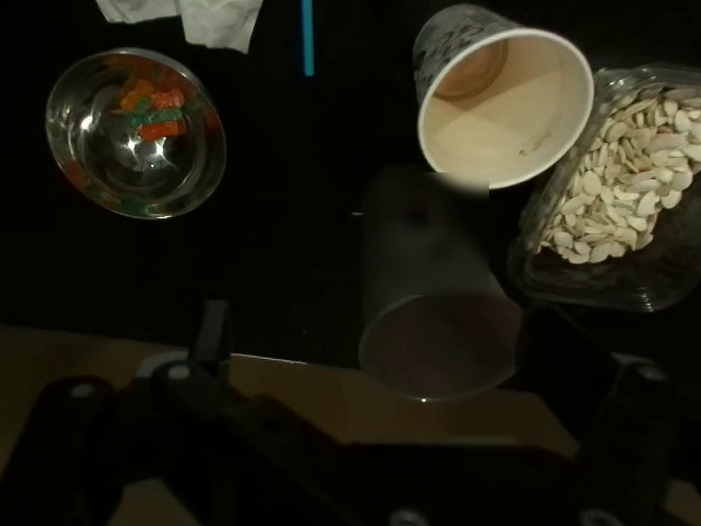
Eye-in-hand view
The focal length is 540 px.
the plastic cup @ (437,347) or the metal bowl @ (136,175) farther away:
metal bowl
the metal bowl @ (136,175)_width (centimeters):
11.6
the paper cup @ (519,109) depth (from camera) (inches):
13.5
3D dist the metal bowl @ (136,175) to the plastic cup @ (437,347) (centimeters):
24.1
